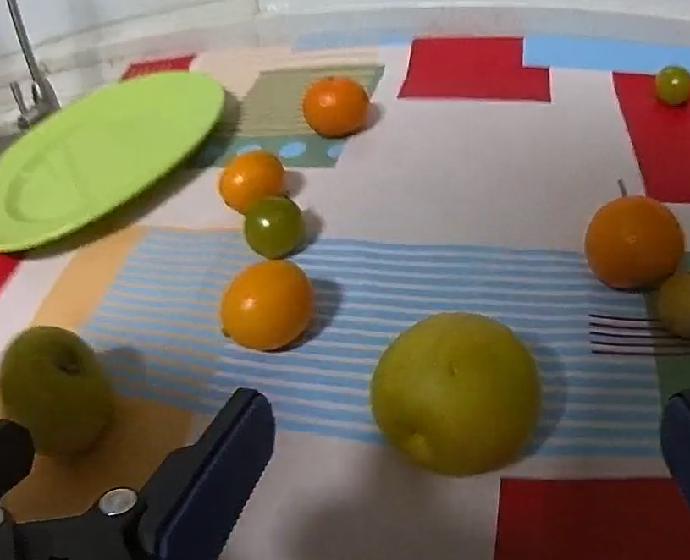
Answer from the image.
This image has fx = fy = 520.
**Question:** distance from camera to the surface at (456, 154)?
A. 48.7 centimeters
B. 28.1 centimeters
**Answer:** B

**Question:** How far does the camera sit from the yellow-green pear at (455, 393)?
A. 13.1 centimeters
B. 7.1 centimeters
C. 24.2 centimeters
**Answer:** A

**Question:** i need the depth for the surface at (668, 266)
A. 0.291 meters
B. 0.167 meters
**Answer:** B

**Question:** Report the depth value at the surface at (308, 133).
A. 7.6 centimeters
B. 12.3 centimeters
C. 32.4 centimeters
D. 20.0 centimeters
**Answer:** C

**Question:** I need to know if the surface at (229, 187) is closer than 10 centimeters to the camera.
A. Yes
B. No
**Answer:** B

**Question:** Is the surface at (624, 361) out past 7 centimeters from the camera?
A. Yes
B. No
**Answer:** A

